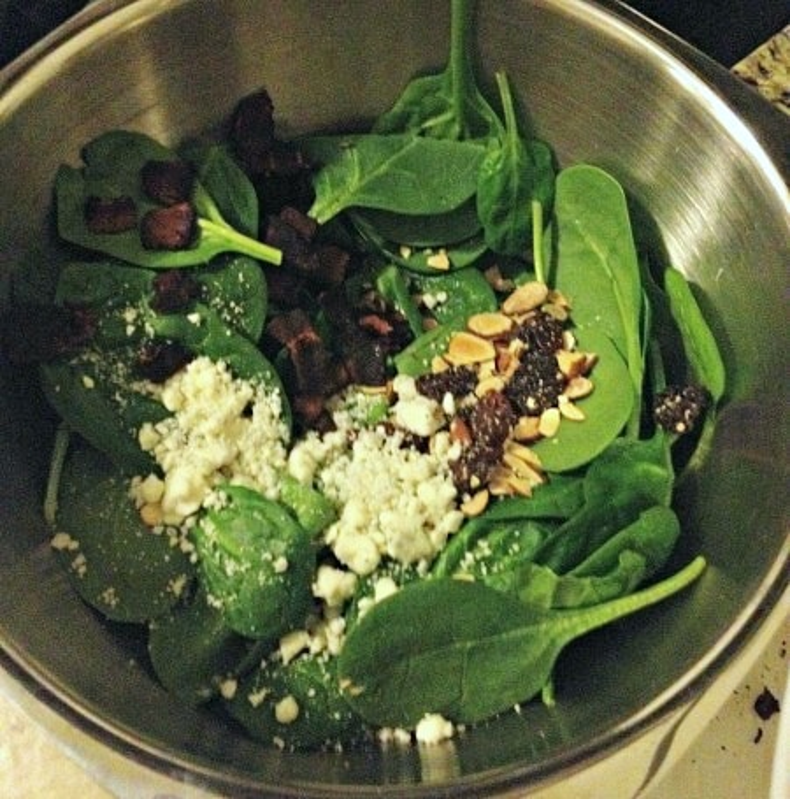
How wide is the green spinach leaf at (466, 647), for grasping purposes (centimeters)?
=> 3.8 cm
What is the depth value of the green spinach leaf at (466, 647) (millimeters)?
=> 462 mm
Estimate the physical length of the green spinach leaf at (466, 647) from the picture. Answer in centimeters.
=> 10.0 cm
